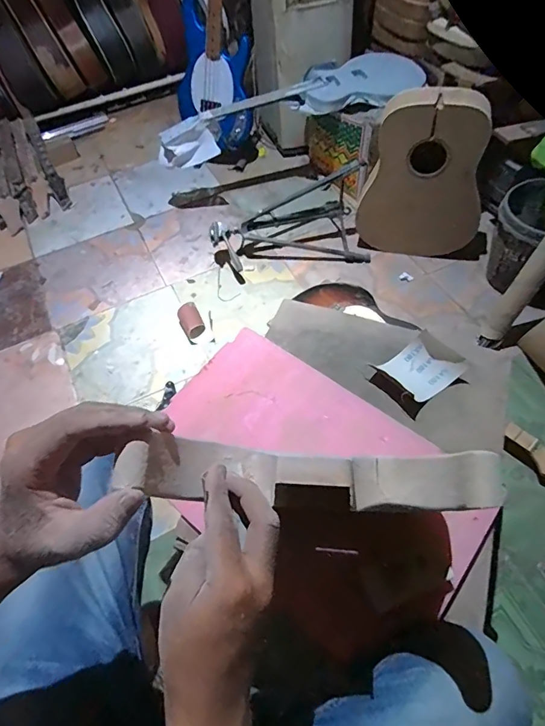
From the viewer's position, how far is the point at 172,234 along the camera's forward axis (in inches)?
63.39

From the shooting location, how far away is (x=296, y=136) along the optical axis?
5.859 ft

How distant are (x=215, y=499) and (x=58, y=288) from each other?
1445 millimetres

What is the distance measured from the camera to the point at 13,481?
0.25m

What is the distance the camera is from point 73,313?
1450mm

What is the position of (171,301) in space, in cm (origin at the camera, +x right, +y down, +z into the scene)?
(-33.8, -20.7, 142.9)

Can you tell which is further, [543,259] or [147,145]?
[147,145]

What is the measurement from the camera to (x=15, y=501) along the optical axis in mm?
256

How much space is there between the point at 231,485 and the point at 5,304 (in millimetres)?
1510

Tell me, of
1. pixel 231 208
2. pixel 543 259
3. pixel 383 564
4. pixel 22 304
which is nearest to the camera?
pixel 383 564

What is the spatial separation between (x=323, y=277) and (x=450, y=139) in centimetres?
52.4

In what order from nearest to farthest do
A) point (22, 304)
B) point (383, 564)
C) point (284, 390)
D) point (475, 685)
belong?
point (475, 685), point (383, 564), point (284, 390), point (22, 304)

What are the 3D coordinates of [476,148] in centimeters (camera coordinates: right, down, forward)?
(53.8, -56.6, 112.3)

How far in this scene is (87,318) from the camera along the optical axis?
1.43 meters

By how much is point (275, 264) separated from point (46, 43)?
1.51 meters

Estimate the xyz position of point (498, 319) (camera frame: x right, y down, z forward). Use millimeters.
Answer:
(631, -120, 1191)

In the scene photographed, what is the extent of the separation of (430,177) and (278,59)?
83.3cm

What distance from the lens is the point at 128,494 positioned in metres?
0.26

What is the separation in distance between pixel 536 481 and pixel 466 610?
1.969ft

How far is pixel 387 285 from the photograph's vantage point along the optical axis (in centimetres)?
140.3

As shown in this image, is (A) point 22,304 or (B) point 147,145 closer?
(A) point 22,304

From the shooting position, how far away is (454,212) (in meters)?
1.28

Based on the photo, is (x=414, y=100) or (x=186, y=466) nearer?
(x=186, y=466)
